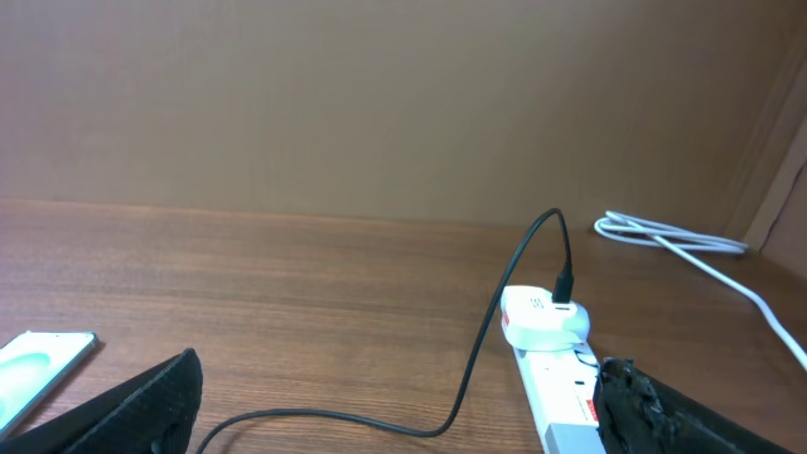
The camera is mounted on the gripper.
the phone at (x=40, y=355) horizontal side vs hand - Left.
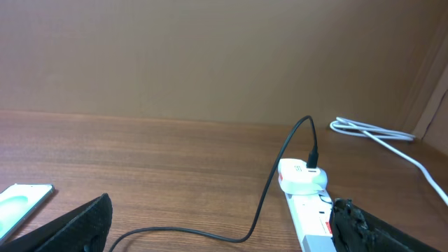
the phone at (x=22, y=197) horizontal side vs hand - Left.
